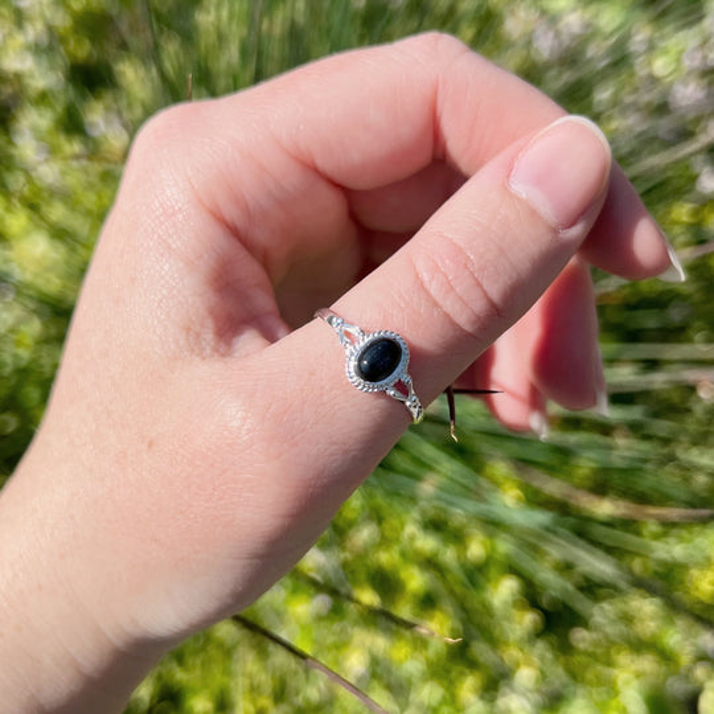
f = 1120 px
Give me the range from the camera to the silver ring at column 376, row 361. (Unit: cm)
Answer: Its depth is about 15.1 cm.
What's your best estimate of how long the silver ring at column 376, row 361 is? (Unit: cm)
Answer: close to 2.0 cm
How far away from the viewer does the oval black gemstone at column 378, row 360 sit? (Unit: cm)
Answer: Depth: 15.1 cm.
